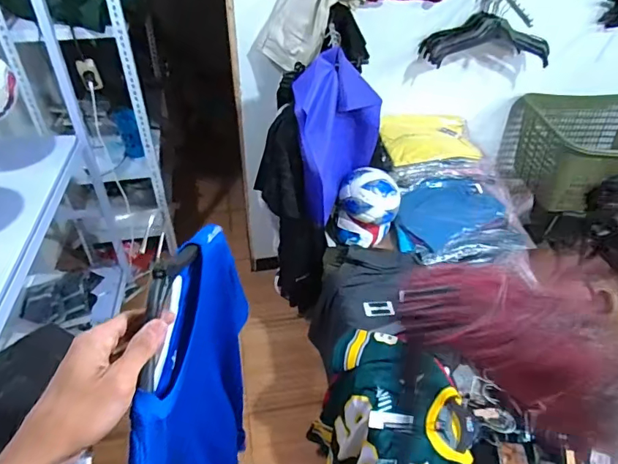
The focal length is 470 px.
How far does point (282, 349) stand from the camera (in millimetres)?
1874

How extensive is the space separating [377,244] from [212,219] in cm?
115.9

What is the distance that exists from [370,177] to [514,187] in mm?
951

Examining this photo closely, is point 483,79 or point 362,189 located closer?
point 362,189

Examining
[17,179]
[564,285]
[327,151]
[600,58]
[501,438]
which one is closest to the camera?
[501,438]

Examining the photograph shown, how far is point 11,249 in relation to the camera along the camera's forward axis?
50.29 inches

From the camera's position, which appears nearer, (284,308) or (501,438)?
(501,438)

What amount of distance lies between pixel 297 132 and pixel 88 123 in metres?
0.978

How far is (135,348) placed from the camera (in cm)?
38.6

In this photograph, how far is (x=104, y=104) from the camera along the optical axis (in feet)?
6.968

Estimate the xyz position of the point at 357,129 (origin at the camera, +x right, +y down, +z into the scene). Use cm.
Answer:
(15.0, -31.8, 144.4)

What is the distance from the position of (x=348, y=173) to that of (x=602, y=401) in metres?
0.941

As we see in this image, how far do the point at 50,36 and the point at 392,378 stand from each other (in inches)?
57.21

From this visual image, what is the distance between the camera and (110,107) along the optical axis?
2.153 metres

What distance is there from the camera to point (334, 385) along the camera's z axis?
4.428 ft

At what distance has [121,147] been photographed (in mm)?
2028

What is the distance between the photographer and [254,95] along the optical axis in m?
1.648

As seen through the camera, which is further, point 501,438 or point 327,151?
point 327,151

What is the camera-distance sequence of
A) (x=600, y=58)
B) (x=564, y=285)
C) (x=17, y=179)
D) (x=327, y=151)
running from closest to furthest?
1. (x=327, y=151)
2. (x=17, y=179)
3. (x=600, y=58)
4. (x=564, y=285)

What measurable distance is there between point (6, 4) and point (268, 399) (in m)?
1.649

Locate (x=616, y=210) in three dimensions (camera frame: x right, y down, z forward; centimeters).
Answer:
(108.7, -7.6, 165.1)

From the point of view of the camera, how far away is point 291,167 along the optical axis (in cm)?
136.7

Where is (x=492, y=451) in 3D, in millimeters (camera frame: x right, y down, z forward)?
(417, 498, 1060)
